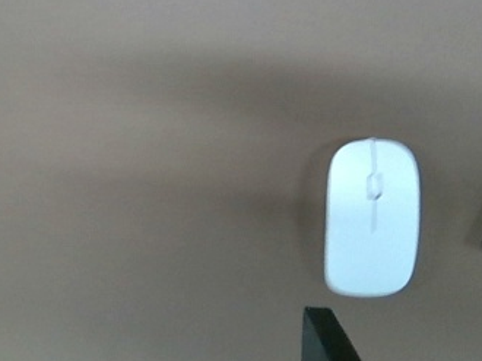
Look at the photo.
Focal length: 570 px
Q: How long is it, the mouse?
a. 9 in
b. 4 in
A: b.
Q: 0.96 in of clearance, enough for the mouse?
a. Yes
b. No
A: b.
